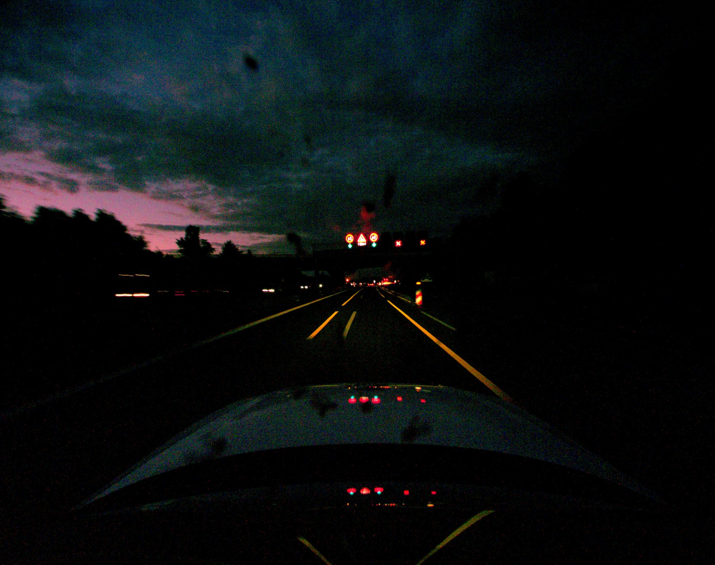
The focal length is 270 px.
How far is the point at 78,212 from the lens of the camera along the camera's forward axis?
40591 millimetres

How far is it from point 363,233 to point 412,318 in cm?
2971

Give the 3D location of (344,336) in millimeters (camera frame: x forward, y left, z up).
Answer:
(7685, 520, -1582)

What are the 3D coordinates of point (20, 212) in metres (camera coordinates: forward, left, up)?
(30.54, 39.08, 7.65)

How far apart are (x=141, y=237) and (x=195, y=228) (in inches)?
1108

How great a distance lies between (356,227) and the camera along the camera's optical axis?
130ft

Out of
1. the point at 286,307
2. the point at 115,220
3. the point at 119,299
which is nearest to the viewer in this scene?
the point at 286,307

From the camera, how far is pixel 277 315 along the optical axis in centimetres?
1292

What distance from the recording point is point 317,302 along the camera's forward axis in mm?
21493

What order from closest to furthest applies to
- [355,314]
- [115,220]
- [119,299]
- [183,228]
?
[355,314] < [119,299] < [115,220] < [183,228]

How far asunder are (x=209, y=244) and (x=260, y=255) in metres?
22.6

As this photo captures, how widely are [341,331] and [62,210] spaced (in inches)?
1945

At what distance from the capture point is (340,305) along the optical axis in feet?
60.0

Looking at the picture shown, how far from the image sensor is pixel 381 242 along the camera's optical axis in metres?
39.6

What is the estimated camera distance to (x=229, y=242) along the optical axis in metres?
76.8

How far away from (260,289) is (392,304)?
58.9m

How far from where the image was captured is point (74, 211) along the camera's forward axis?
130 ft

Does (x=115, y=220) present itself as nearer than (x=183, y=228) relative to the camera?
Yes

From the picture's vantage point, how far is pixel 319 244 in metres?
40.4

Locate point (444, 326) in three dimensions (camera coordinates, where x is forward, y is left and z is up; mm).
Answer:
(9077, -2771, -1529)

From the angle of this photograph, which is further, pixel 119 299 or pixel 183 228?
pixel 183 228

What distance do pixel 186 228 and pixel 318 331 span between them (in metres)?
78.4

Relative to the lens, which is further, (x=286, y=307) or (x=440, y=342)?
(x=286, y=307)
